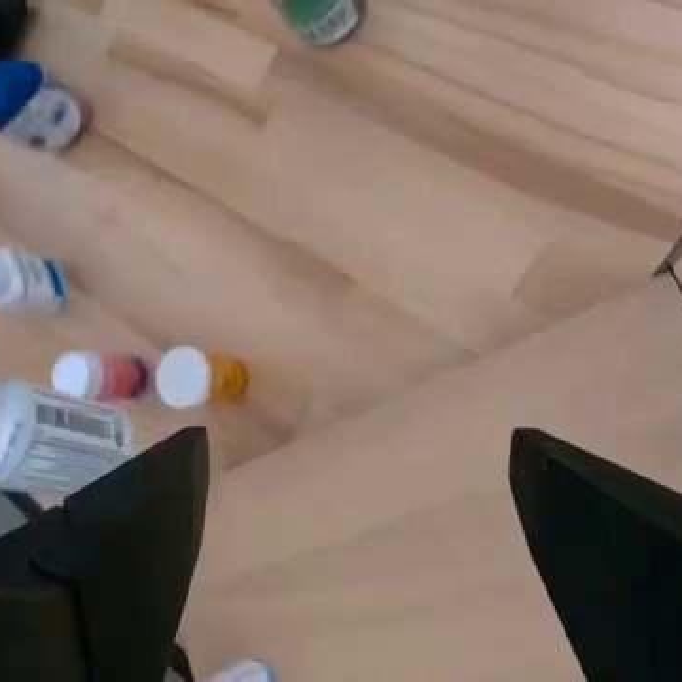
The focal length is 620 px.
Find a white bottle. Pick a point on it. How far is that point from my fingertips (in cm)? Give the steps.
Where the fingertips would meet: pixel (367, 451), depth ≈ 10.9 cm
White bottle: pixel (40, 442), depth ≈ 28.0 cm
Ahead = object depth − fingertip depth = 28.0 − 10.9 = 17.1 cm
Right of the fingertips ≈ -13.2 cm
Down from the fingertips ≈ 2.5 cm
Distance = √(ahead² + right² + down²) = √(17.1² + (-13.2)² + 2.5²) = 21.7 cm
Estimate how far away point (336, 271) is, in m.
0.48
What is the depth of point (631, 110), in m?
0.40
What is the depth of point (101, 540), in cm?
6.5
